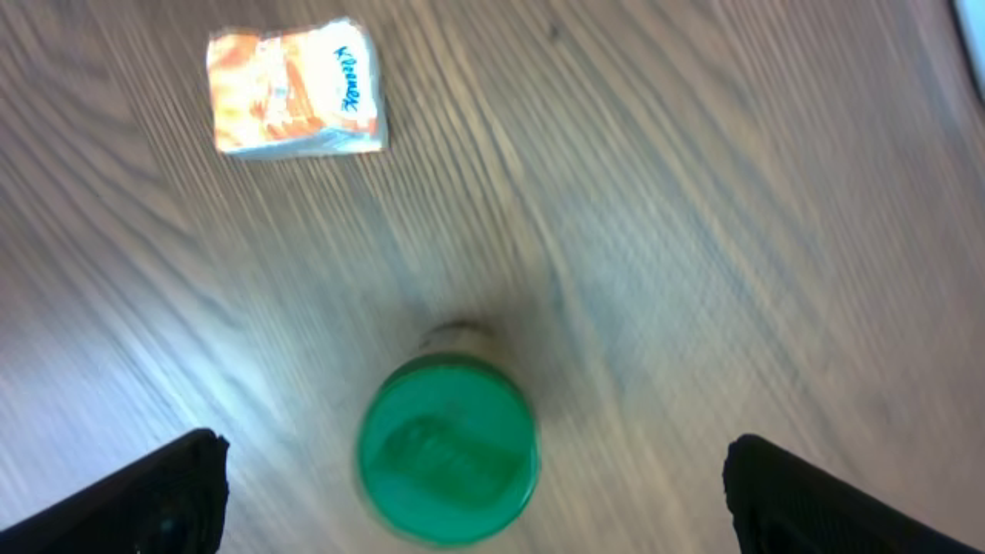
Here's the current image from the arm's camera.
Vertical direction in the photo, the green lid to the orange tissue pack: up.
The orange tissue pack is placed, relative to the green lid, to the left in this shot.
